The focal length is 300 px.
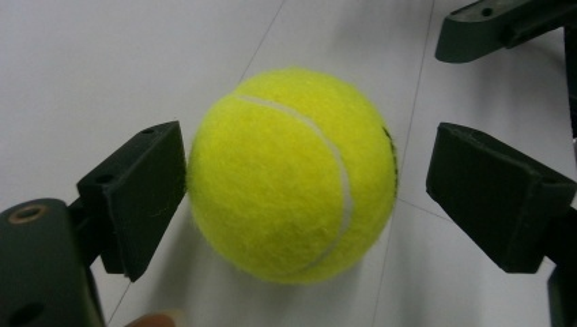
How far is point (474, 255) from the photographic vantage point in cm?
14.1

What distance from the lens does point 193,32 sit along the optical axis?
0.506 feet

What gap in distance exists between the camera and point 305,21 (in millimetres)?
177

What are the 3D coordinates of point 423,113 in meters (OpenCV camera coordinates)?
(0.078, -0.029, 0.169)

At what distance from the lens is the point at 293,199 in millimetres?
67

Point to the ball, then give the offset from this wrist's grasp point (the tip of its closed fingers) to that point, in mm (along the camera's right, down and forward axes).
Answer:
(293, 176), offset (-4, 8, -40)

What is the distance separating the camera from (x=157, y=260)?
0.359ft

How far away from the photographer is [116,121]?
12.6 cm

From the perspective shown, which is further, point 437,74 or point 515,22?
point 437,74

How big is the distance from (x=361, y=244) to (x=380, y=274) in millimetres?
61

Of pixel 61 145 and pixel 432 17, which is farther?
pixel 432 17

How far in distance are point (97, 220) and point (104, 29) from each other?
118 millimetres

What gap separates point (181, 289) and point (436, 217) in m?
0.119

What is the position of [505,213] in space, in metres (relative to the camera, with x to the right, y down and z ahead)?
(0.052, 0.012, 0.070)

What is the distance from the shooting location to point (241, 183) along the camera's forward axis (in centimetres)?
7.0

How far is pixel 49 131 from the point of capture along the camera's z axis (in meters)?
0.118

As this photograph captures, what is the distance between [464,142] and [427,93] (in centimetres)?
10.8

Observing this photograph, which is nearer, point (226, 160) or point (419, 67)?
point (226, 160)
